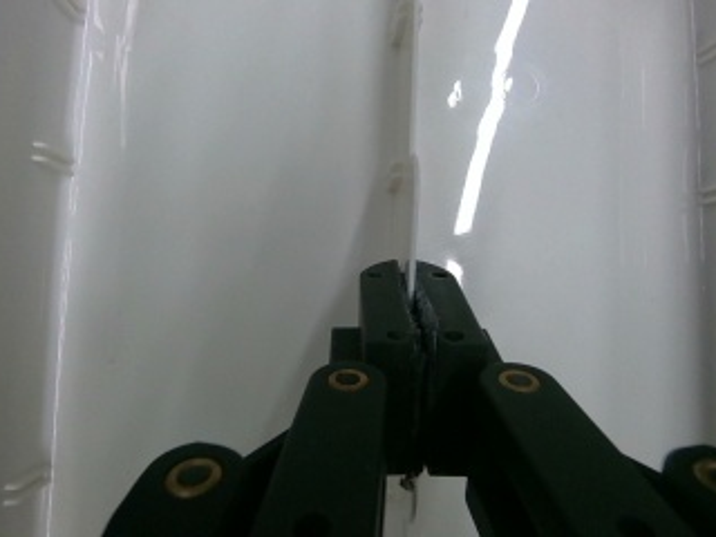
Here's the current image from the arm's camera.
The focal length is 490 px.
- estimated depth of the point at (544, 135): 20 centimetres
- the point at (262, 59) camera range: 20 centimetres
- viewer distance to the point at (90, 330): 19 centimetres
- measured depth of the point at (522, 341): 20 centimetres
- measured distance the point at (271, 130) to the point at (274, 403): 11 centimetres
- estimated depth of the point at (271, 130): 20 centimetres
